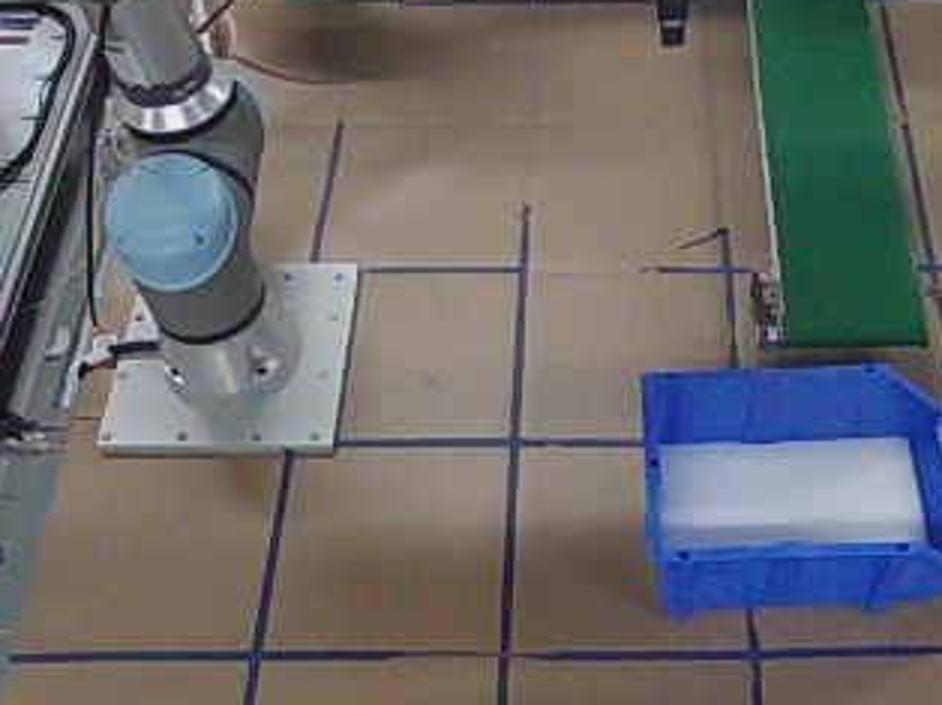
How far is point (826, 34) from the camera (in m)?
1.401
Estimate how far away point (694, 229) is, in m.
1.325
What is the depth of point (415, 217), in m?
1.341
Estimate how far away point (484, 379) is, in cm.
122.5
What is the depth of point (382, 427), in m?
1.193
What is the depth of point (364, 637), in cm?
107.3
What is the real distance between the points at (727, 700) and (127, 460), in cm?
67.7
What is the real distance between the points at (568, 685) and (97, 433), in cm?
58.2
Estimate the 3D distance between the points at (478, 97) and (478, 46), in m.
0.099
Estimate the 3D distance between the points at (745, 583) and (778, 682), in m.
0.104
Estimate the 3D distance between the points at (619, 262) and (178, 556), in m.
0.587
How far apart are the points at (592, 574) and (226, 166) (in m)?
0.540
